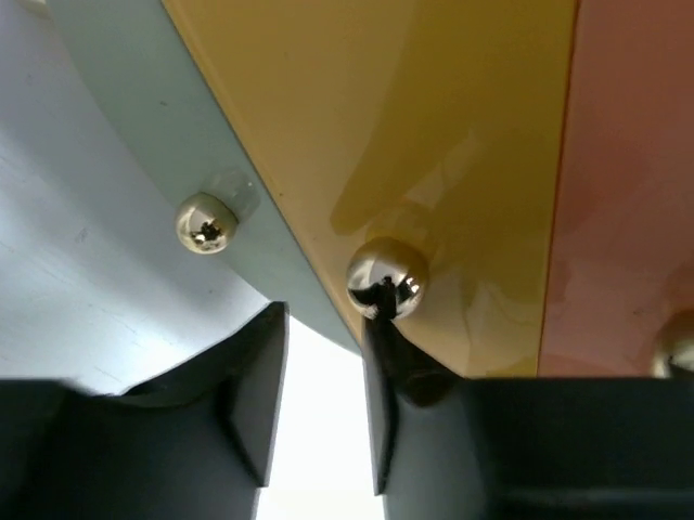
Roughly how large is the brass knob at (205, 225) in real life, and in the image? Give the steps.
True size: about 2.1 cm
Opposite edges: (177, 211), (231, 238)
Size in the image = sqrt((231 - 177)^2 + (238 - 211)^2) = 60 px
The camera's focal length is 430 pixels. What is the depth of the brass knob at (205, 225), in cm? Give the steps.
Depth = focal length * true size / size in the image = 430 * 2.1 / 60 = 15.1 cm
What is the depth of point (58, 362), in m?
0.185
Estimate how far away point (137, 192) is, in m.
0.197
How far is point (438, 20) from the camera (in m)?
0.073
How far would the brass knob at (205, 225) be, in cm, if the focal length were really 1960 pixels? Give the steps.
Depth = focal length * true size / size in the image = 1960 * 2.1 / 60 = 68.6 cm
